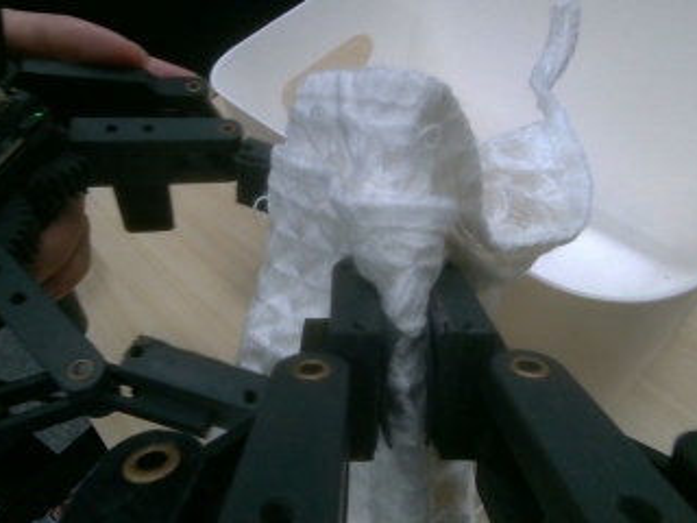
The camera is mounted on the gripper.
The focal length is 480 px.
The spot at (x=203, y=343) sits 32.3 centimetres from the camera.
The camera's distance to the spot at (x=414, y=373) comes out to 8.4 centimetres.
The front-to-back separation from the spot at (x=162, y=203) back to the spot at (x=658, y=362) is 6.7 centimetres.
The spot at (x=549, y=171) is at a depth of 11.4 centimetres.
The z-distance from the camera to the spot at (x=238, y=323) is 32.8 centimetres.
The distance from the camera to the spot at (x=573, y=271) is 30.5 centimetres.
